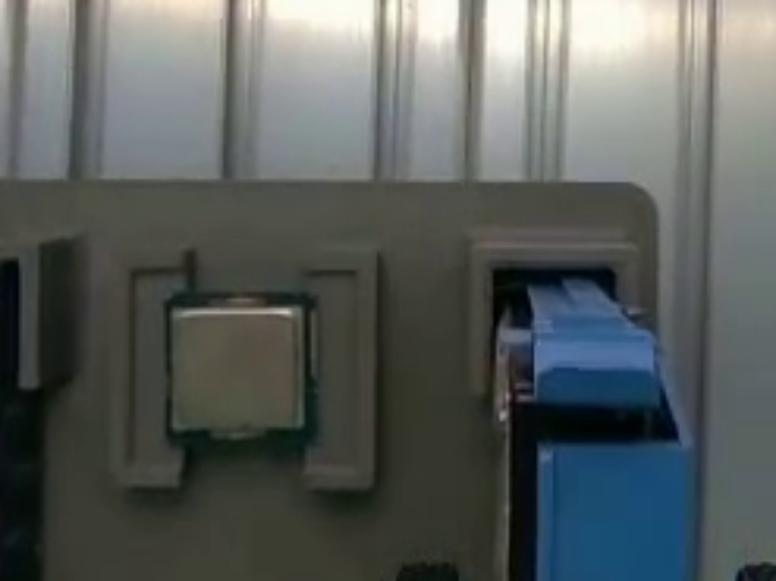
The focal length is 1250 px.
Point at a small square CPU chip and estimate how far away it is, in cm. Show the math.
Pixel: (240, 372)
Edges: (240, 296), (240, 438)
Span in the image = 438 - 296 = 142 px
True span ~ 3.4 cm
Depth = focal length * true span / span in the image = 1250 * 3.4 / 142 = 29.9 cm
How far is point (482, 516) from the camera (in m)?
0.31
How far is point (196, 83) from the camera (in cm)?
32.6
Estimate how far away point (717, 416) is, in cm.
32.5
